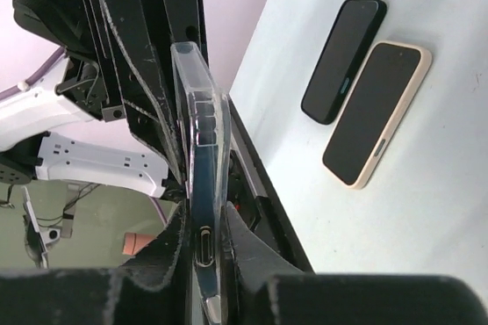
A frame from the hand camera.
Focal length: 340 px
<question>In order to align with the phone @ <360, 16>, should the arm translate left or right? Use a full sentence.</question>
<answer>The phone @ <360, 16> is positioned to the gripper's right.</answer>
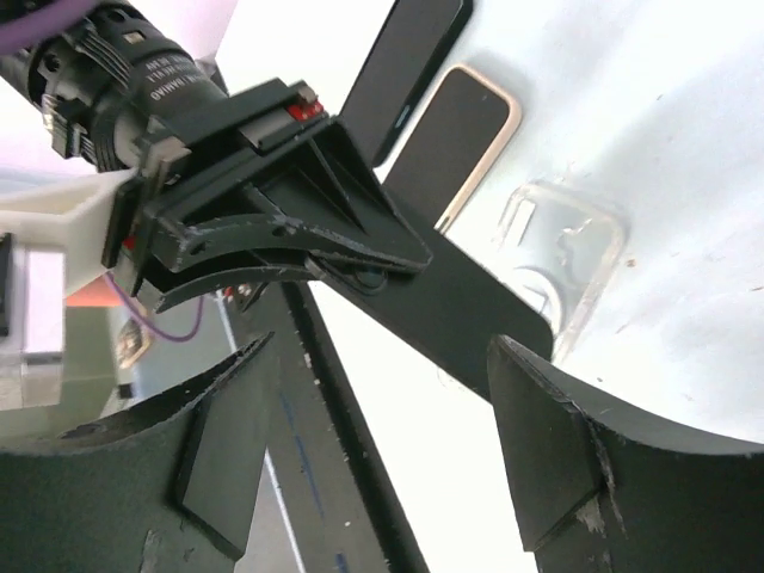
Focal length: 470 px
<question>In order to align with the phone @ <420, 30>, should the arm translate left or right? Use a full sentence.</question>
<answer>The phone @ <420, 30> is positioned to the gripper's right.</answer>
